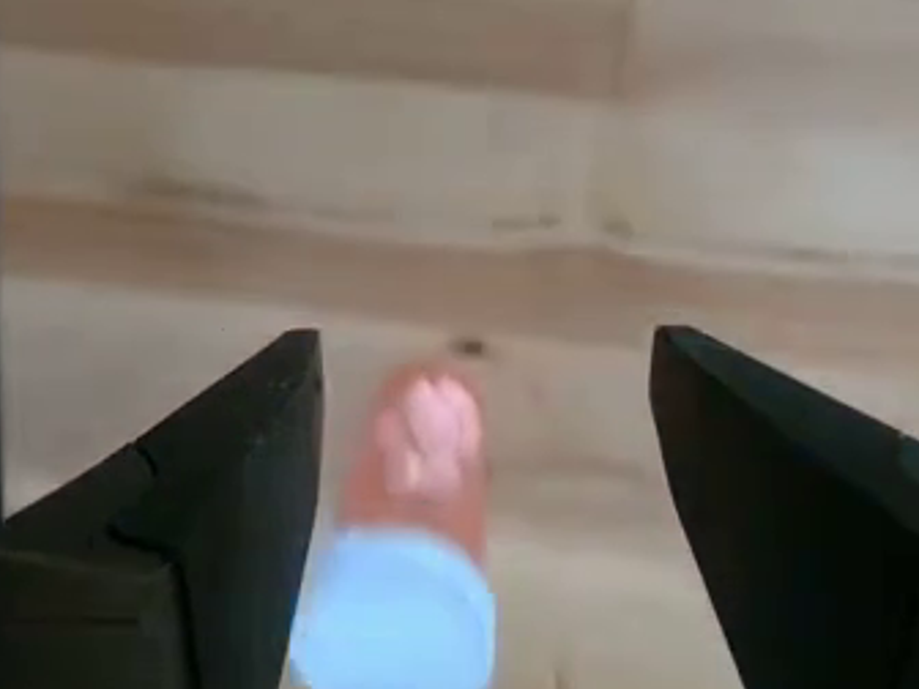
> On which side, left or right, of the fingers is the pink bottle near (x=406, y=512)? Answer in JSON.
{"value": "left"}
